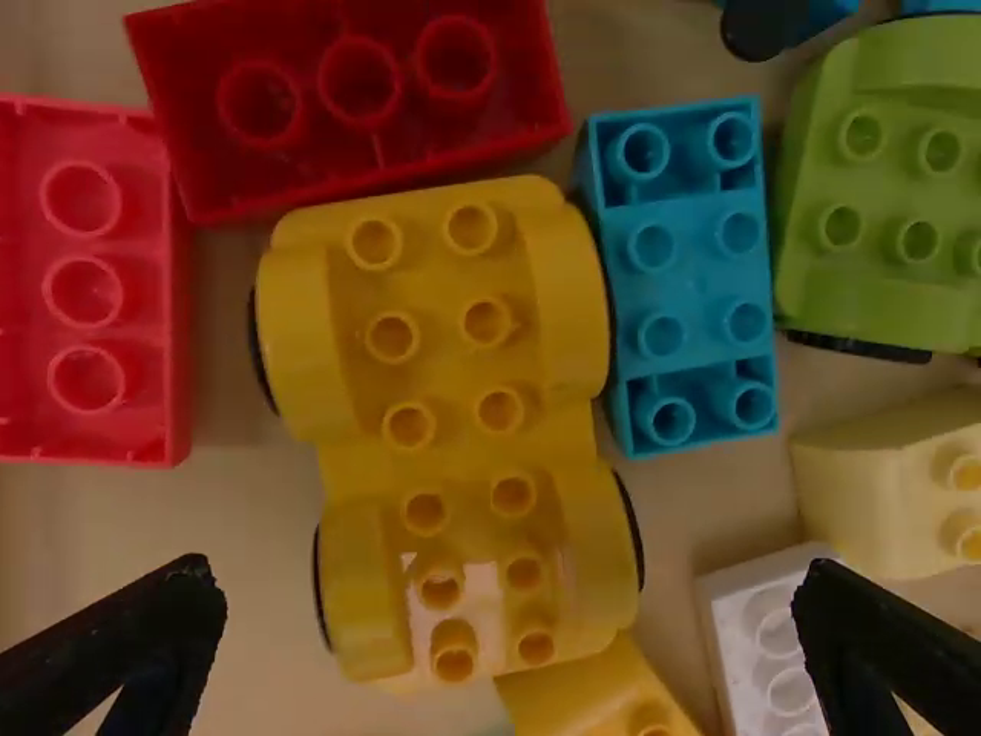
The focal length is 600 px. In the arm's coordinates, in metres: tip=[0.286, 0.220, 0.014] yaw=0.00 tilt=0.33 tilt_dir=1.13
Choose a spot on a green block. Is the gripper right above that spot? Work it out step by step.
Green block: pixel (877, 213)
Going straight down, the gripper lands at: (492, 540)
Gap right in the image ≈ 0.074 m
Gap up in the image ≈ 0.060 m
Image right, in the arm's axes = (cos(yaw), sin(yaw)) = (cos(0.00), sin(0.00)) = (1.000, 0.000)
Image up, in the arm's axes = (-sin(yaw), cos(yaw)) = (0.000, 1.000)
Move = gap right * image right + gap up * image up = 0.074 * (1.000, 0.000) + 0.060 * (0.000, 1.000) = (0.074, 0.060) m
Target = tip + move = (0.286, 0.220) + (0.074, 0.060) = (0.360, 0.280) m
Distance to move = sqrt(0.074^2 + 0.060^2) = 0.095 m
Lined up (within 0.02 m)? 0.095 >= 0.02, so no
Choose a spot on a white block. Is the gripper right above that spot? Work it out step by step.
White block: pixel (764, 689)
Going straight down, the gripper lands at: (492, 540)
Gap right in the image ≈ 0.065 m
Gap up in the image ≈ -0.047 m
Image right, in the arm's axes = (cos(yaw), sin(yaw)) = (cos(0.00), sin(0.00)) = (1.000, 0.000)
Image up, in the arm's axes = (-sin(yaw), cos(yaw)) = (0.000, 1.000)
Move = gap right * image right + gap up * image up = 0.065 * (1.000, 0.000) + (-0.047) * (0.000, 1.000) = (0.065, -0.047) m
Target = tip + move = (0.286, 0.220) + (0.065, -0.047) = (0.351, 0.173) m
Distance to move = sqrt(0.065^2 + (-0.047)^2) = 0.080 m
Lined up (within 0.02 m)? 0.080 >= 0.02, so no
